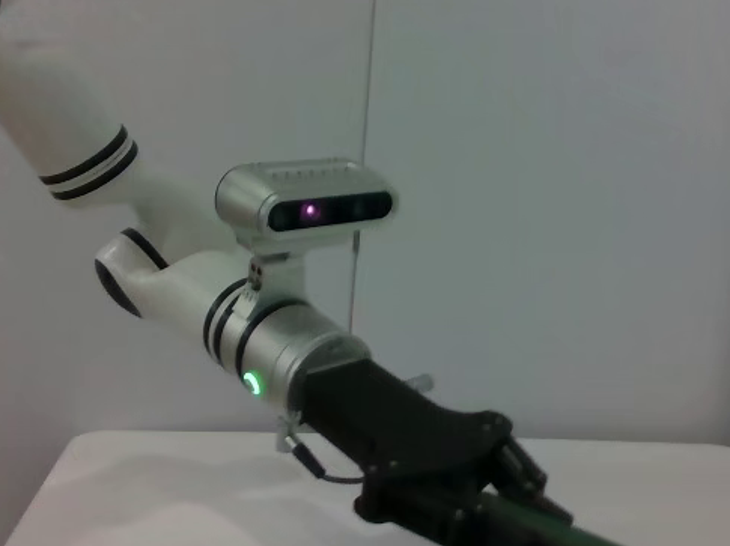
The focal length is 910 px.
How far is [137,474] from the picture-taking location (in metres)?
0.672

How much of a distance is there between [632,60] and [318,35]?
265mm

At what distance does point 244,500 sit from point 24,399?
21.3 centimetres

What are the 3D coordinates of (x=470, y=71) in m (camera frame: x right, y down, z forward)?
(0.086, -0.165, 0.739)

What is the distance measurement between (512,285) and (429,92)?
0.181 meters

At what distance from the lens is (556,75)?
0.750m

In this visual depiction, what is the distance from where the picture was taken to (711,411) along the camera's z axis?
0.834 meters

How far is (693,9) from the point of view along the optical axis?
29.68 inches

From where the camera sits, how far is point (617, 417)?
2.710 feet

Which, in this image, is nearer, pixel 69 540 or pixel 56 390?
pixel 69 540

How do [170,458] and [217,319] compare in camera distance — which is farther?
[170,458]

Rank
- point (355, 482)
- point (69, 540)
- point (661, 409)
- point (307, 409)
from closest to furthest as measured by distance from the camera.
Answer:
point (307, 409) → point (69, 540) → point (355, 482) → point (661, 409)

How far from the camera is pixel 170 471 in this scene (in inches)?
26.93

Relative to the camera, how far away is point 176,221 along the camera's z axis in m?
0.554

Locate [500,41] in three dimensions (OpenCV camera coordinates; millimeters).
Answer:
(111, -190, 738)

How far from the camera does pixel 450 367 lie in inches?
31.27

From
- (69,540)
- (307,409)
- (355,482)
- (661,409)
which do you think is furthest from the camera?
(661,409)

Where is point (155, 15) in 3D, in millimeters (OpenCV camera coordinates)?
(-158, -196, 698)

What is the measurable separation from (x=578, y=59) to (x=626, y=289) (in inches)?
8.11

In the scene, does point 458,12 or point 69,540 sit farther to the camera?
point 458,12

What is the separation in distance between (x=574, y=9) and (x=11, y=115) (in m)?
0.459

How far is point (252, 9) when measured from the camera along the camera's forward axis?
70.6 cm

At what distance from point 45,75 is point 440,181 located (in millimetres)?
357
